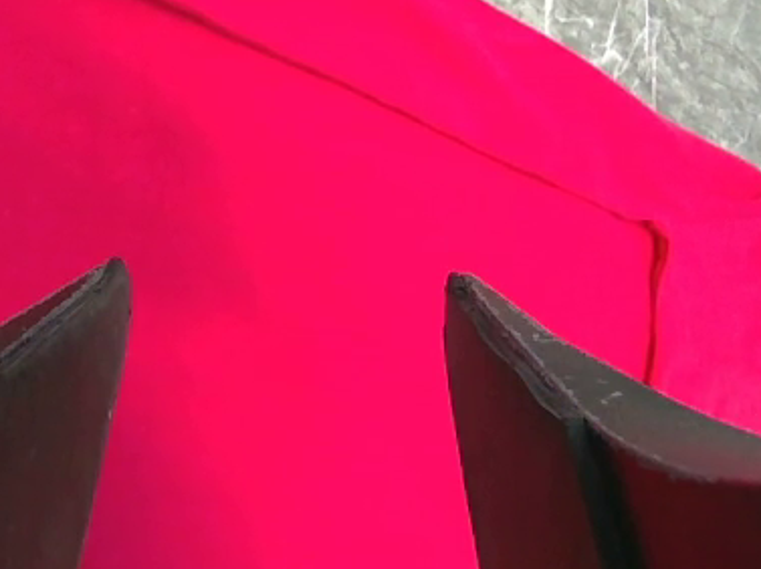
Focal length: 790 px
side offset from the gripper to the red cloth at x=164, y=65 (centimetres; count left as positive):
+6
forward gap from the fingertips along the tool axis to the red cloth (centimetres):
16
